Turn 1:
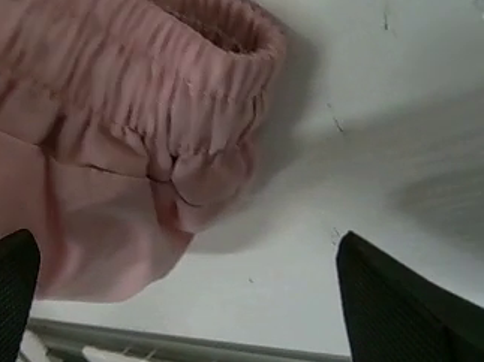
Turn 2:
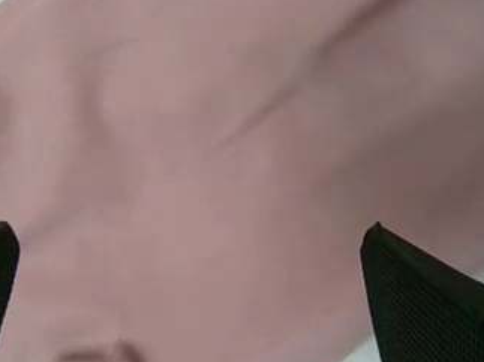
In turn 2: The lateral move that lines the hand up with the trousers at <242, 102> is 2 cm to the right.
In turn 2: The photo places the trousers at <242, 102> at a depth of 25 cm.
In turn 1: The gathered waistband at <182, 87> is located 4 cm from the end effector's fingertips.
